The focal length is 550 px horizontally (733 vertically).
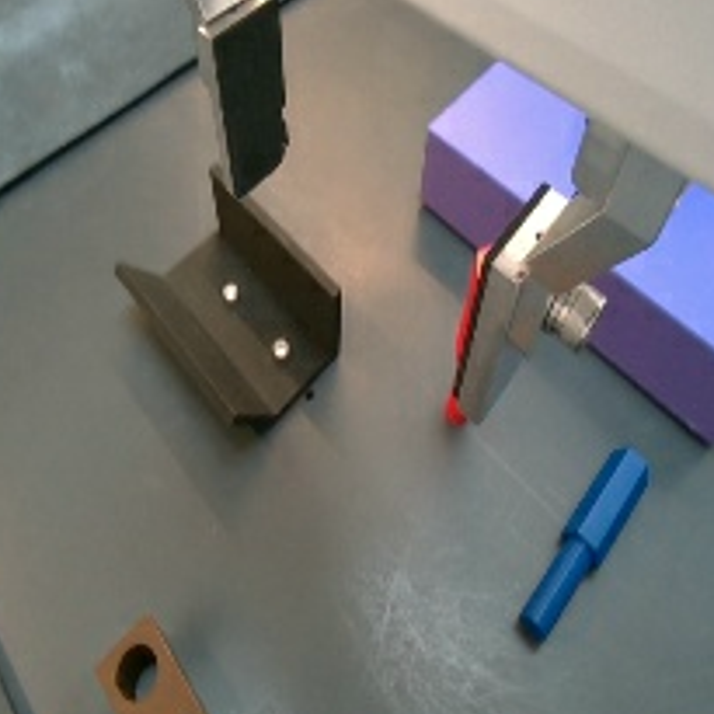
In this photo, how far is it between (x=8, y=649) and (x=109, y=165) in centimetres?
28.5

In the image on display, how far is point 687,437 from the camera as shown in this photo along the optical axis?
0.345 m

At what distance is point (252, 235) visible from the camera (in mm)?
361

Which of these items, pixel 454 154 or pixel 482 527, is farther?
pixel 454 154

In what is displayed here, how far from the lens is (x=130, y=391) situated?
1.126 feet

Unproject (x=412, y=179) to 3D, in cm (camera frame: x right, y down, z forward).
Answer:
(4.4, -10.6, 43.9)

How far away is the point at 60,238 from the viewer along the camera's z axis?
15.72 inches

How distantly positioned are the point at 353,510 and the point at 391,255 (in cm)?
15.3

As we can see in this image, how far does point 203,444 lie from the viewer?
32.9 centimetres

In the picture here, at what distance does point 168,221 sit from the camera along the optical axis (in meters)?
0.410

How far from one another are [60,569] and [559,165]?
1.183 ft

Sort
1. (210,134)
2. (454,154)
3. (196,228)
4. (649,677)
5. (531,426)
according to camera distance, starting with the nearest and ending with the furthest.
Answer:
(649,677) < (531,426) < (454,154) < (196,228) < (210,134)

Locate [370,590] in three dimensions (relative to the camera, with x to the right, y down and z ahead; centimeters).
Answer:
(0.8, 9.6, 29.5)

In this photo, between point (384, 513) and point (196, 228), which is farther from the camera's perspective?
point (196, 228)

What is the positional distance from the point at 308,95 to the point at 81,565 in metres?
0.340

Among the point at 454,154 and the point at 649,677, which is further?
the point at 454,154

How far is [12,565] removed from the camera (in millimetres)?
291

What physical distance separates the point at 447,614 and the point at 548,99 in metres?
0.282

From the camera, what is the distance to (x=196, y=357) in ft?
1.032

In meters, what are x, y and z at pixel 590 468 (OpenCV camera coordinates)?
(0.140, 0.051, 0.333)

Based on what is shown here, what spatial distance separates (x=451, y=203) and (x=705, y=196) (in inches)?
6.33

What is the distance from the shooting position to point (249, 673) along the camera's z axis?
10.75 inches

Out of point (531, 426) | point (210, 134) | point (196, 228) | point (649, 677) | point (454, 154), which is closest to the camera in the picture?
point (649, 677)
